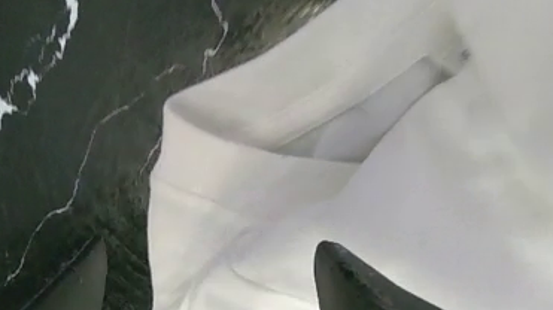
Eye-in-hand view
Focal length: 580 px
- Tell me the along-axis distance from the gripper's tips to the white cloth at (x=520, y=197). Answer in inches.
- Roughly 1.0 inches.
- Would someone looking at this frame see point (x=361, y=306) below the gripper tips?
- Yes.
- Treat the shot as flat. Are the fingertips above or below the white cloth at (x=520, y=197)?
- Below.
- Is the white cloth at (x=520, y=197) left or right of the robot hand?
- Right.
